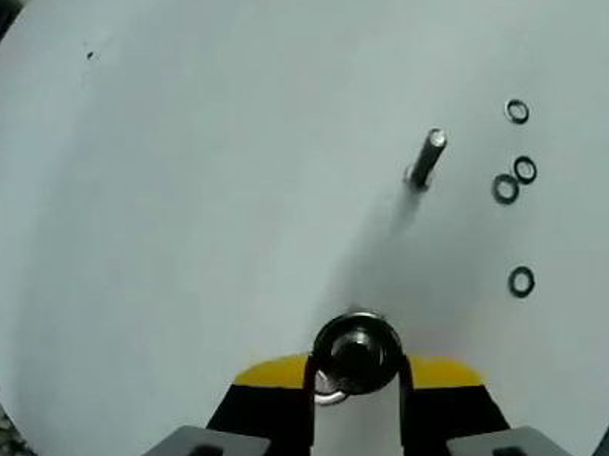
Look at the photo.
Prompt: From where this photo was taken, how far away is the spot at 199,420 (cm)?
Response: 19.2 cm

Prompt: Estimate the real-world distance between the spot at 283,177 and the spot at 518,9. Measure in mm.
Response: 248 mm

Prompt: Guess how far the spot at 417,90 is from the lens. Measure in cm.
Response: 19.1 cm

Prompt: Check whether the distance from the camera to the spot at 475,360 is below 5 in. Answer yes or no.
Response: No

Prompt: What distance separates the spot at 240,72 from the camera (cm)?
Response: 22.0 cm

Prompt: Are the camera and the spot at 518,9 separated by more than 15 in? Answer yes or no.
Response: No

